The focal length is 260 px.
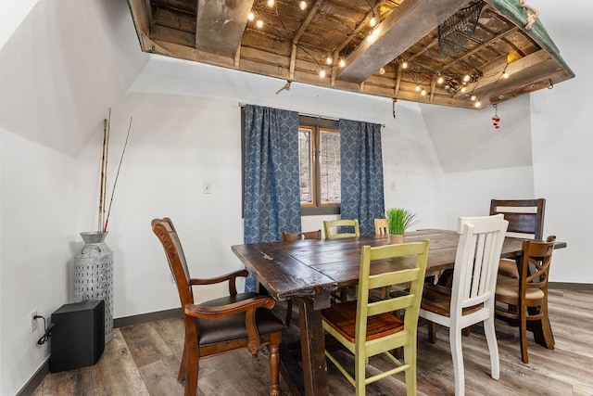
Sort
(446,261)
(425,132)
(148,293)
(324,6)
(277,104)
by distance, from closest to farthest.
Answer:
(446,261) < (324,6) < (148,293) < (277,104) < (425,132)

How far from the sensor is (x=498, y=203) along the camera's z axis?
10.2 ft

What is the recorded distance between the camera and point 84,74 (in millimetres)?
1798

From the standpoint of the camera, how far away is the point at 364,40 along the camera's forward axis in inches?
89.8

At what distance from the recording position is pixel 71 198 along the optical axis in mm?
2188

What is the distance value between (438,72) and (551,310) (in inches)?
114

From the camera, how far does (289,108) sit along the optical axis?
10.7ft

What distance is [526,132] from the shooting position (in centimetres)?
335

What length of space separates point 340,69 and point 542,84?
2268 millimetres

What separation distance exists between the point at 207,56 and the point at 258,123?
87 cm

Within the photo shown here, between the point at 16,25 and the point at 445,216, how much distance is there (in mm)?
5243

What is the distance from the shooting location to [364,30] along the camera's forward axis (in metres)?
2.40

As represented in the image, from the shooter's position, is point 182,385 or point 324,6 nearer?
point 182,385

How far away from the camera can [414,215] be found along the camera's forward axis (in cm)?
410

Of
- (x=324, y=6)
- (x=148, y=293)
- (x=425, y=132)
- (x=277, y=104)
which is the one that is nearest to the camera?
(x=324, y=6)

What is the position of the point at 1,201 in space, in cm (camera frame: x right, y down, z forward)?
(-158, 2, 137)

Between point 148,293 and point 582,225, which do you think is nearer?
point 148,293

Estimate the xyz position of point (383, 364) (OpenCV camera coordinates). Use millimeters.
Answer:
(627, 1201, 1854)

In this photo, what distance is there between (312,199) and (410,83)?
76.5 inches

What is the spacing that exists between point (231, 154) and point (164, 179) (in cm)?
75

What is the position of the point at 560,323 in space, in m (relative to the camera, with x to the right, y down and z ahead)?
(2.48, 1.18, 2.41)

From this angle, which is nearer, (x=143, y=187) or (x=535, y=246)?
(x=535, y=246)

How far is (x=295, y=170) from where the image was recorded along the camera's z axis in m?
3.18
